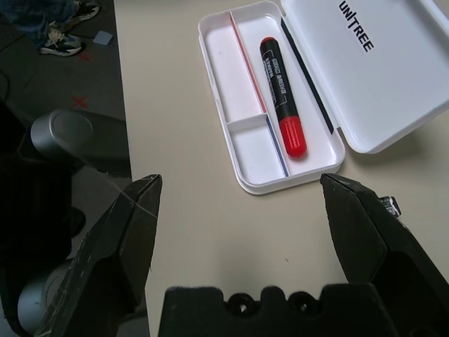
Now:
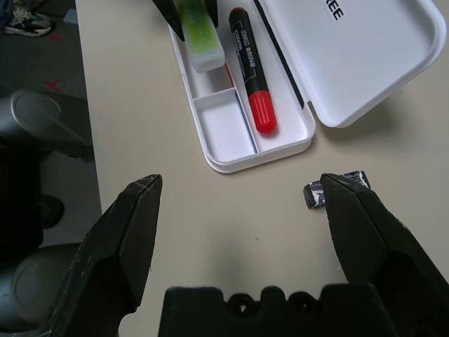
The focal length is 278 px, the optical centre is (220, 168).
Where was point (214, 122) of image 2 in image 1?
[246, 145]
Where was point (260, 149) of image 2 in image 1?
[291, 172]
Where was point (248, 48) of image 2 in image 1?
[278, 76]
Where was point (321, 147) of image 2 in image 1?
[350, 172]
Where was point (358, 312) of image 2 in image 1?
on the gripper
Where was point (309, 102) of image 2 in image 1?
[338, 128]
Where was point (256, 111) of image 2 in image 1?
[287, 136]
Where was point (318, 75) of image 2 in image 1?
[348, 103]
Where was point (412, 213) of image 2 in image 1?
[445, 242]
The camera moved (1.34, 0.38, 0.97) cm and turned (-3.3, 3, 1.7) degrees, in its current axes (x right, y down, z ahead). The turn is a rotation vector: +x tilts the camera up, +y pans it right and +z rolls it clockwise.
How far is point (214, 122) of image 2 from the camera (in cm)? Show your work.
Match in image 1: (246, 145)
Lens distortion: small
With the camera's turn undone = (246, 145) rotated by (3.3, -3, -1.7) degrees = (231, 128)
Disparity in x = 231 - 214 = 17 px
Pixels from centre = 231 - 220 = 11 px
Depth = (focal length * move right - pixels from centre * move ahead) / disparity = (278 * 1.34 - 11 * 0.97) / 17 = (372.52 - 10.67) / 17 = 361.85 / 17 = 21.3 cm
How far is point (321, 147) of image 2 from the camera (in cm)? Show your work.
Match in image 1: (350, 172)
Lens distortion: small
With the camera's turn undone = (350, 172) rotated by (3.3, -3, -1.7) degrees = (333, 153)
Disparity in x = 333 - 321 = 12 px
Pixels from centre = 333 - 220 = 113 px
Depth = (focal length * move right - pixels from centre * move ahead) / disparity = (278 * 1.34 - 113 * 0.97) / 12 = (372.52 - 109.61) / 12 = 262.91 / 12 = 21.9 cm
